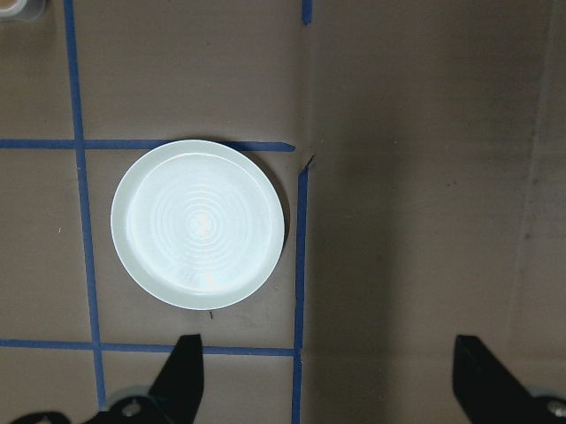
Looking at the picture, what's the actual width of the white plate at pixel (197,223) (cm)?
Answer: 18.4 centimetres.
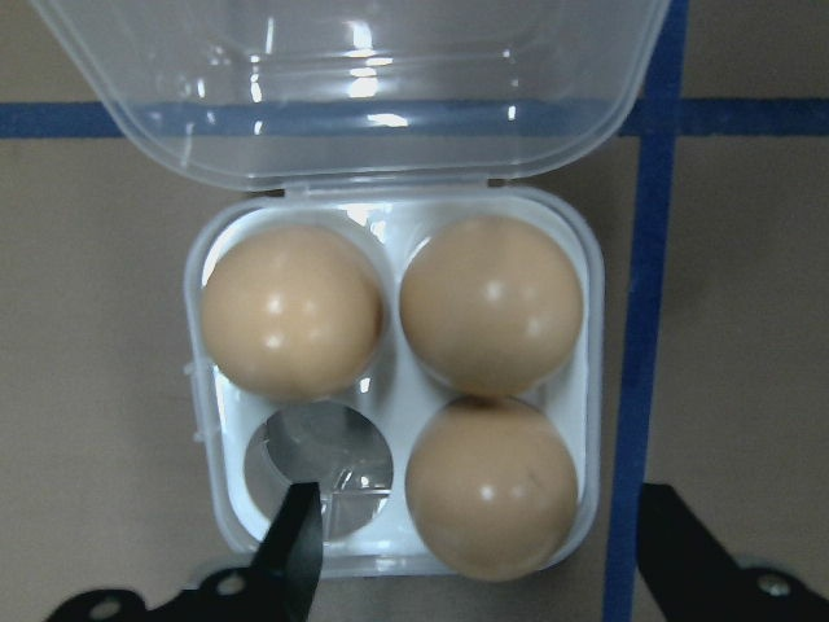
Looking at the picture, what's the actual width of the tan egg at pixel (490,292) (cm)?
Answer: 4.0 centimetres.
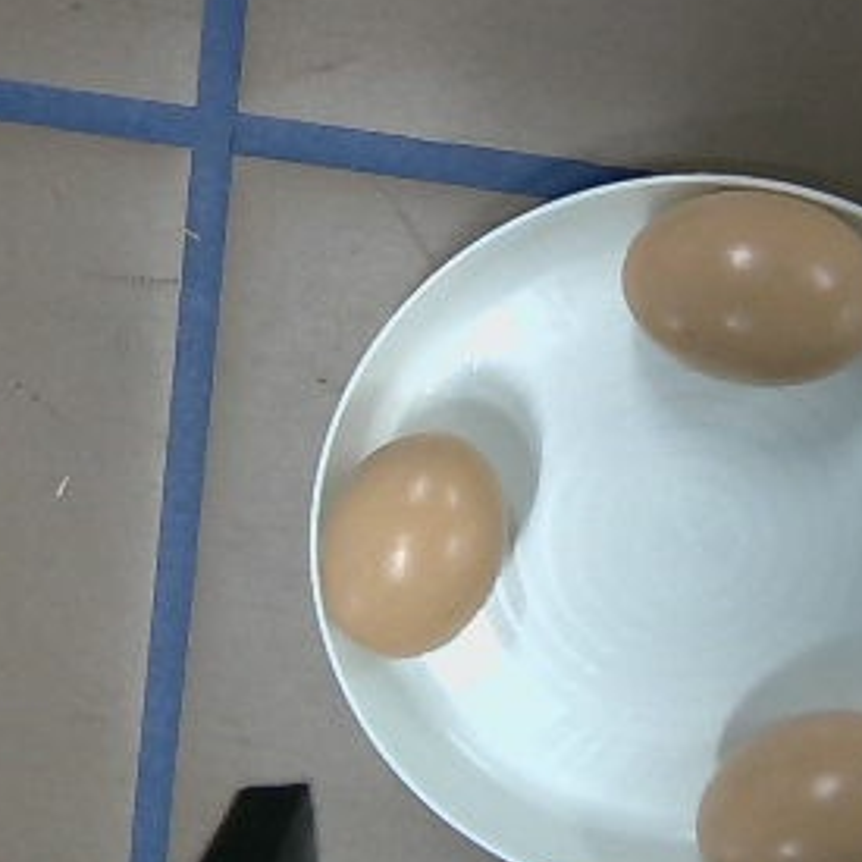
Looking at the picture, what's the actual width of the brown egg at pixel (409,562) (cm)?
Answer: 3.9 centimetres.
